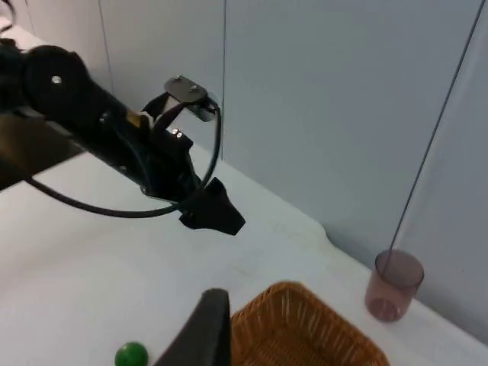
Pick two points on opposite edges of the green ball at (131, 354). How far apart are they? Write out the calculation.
True size ≈ 4.1 cm
Edges: (116, 354), (147, 354)
Size in pixels = 147 - 116 = 31 px
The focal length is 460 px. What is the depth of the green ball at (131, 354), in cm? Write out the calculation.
Distance from the camera = focal length · true size / size in pixels = 460 · 4.1 / 31 = 60.8 cm
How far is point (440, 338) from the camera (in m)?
0.722
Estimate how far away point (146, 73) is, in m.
1.091
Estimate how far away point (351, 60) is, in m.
0.684
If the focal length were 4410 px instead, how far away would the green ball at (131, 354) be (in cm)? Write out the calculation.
Distance from the camera = focal length · true size / size in pixels = 4410 · 4.1 / 31 = 583.3 cm
